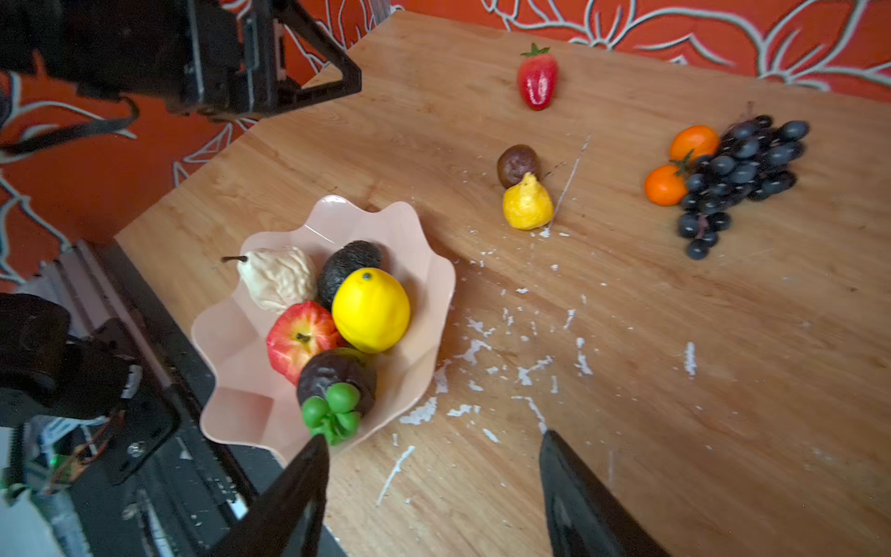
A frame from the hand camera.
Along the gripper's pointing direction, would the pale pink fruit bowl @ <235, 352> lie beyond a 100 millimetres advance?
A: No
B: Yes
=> B
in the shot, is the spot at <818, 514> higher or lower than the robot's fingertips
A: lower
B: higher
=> A
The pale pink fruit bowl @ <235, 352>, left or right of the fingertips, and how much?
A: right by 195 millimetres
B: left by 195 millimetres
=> B
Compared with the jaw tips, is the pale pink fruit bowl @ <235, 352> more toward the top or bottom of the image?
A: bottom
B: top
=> B
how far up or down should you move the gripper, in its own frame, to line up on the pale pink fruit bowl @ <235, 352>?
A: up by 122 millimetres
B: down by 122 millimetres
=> B
